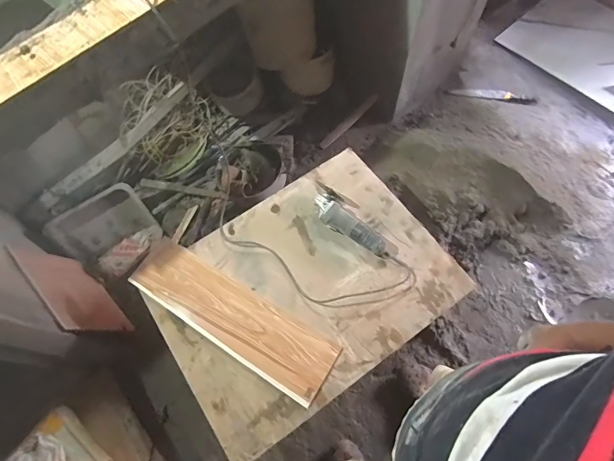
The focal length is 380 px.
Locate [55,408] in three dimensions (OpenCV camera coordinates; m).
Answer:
(-0.819, 0.580, 1.252)

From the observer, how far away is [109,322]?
1360mm

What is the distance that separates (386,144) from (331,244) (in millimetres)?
806

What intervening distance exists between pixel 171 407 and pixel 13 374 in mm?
500

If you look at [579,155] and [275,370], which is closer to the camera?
[275,370]

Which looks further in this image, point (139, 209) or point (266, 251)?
point (139, 209)

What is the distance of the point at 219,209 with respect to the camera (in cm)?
169.7

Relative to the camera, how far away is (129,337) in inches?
52.80

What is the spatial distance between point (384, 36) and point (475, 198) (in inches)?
28.11

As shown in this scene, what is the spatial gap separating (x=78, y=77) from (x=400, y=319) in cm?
94.8

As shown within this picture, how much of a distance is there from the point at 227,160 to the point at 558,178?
144.6 cm

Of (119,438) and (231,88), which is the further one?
(231,88)

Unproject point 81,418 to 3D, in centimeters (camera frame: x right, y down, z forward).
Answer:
(-75.0, 62.4, 128.1)

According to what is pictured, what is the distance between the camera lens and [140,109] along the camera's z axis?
155.5 centimetres

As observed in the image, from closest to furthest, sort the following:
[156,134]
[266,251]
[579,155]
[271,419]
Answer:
[271,419]
[266,251]
[156,134]
[579,155]

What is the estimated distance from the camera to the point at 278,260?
115.9 centimetres

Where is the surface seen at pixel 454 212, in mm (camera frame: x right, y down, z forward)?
(581, -70, 1517)

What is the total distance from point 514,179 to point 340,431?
115.6 cm

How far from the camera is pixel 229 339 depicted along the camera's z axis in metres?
1.056

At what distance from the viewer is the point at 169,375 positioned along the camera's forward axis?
4.444 feet

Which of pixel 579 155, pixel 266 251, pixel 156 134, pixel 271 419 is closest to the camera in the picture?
pixel 271 419

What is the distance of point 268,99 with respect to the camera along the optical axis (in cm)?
174.0

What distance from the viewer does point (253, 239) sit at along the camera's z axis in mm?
1187
